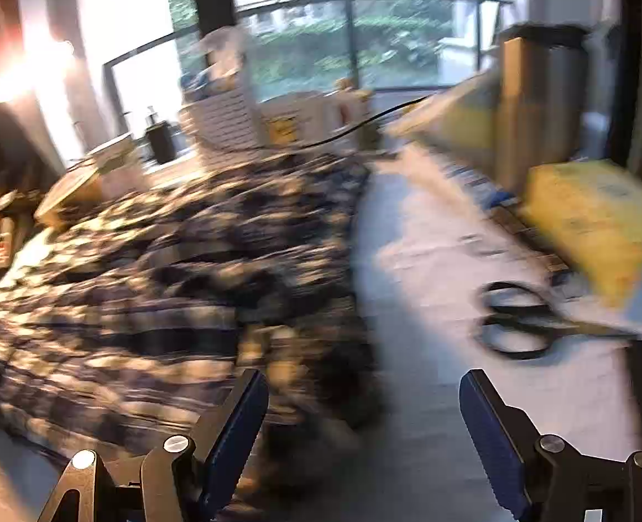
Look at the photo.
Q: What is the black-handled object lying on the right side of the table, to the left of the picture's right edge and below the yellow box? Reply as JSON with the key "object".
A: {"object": "scissors"}
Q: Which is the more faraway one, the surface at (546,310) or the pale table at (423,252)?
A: Of the two, the surface at (546,310) and the pale table at (423,252), the farther is the pale table at (423,252).
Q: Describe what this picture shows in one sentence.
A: A slightly blurry view from a gripper shows a dark plaid cloth and a pair of scissors on a pale table, with a yellow box, containers and other clutter in front of large windows.
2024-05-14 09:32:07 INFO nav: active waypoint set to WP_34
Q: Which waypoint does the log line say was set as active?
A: WP_34
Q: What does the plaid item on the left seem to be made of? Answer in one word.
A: Fabric
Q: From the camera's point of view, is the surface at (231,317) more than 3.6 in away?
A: Yes
